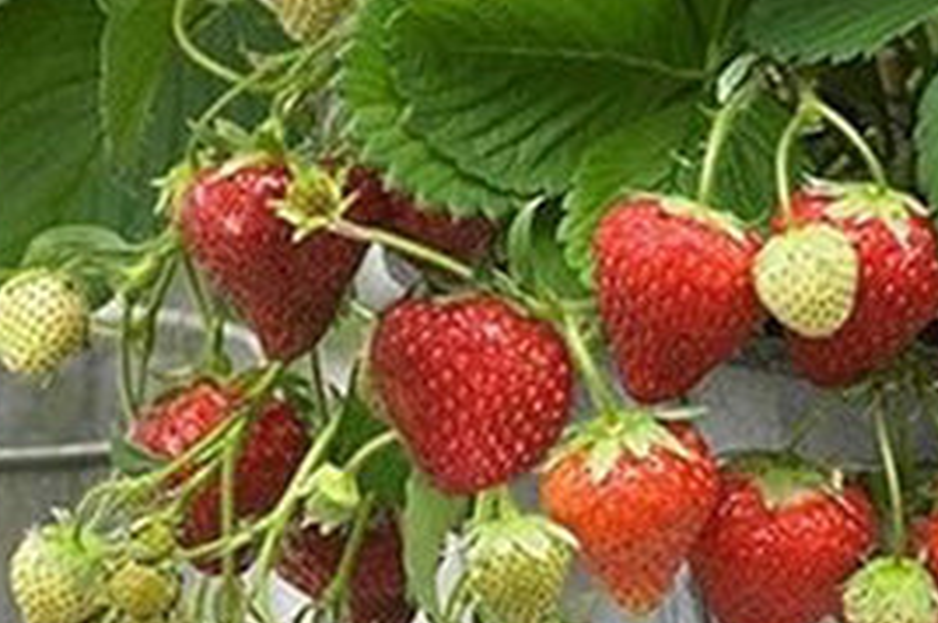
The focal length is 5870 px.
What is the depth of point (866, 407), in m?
1.074
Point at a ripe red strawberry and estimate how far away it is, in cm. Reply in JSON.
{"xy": [673, 295], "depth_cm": 99.0}
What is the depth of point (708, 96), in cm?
106.1
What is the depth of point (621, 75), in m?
1.065
